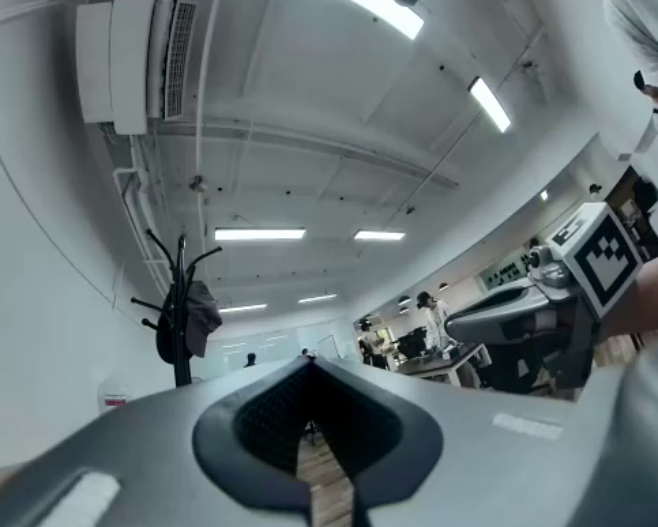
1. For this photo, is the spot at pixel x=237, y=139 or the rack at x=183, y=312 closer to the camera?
The rack at x=183, y=312 is closest.
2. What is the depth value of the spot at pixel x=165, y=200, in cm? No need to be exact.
About 191 cm.
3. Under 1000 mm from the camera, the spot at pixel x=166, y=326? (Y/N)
Y
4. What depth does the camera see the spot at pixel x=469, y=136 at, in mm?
Roughly 2800 mm.
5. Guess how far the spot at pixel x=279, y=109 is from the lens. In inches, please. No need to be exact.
I'd estimate 69 in.
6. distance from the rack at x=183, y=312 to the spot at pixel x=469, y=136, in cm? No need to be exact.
Best guess: 428 cm.
